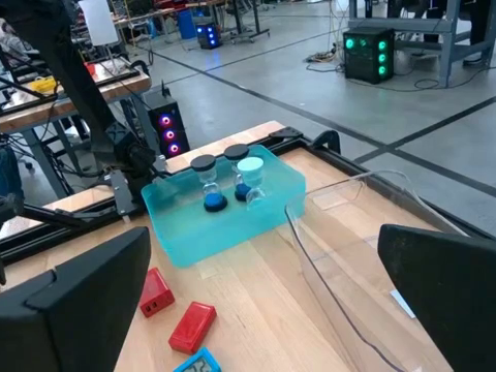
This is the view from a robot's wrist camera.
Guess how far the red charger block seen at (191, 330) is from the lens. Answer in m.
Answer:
about 0.409 m
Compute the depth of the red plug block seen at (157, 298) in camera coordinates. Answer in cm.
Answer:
about 45.5 cm
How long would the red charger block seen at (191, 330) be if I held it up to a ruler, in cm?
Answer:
about 6.2 cm
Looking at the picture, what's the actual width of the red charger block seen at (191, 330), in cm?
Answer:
about 3.6 cm
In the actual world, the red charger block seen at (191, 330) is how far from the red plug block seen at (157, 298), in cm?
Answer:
about 7.4 cm
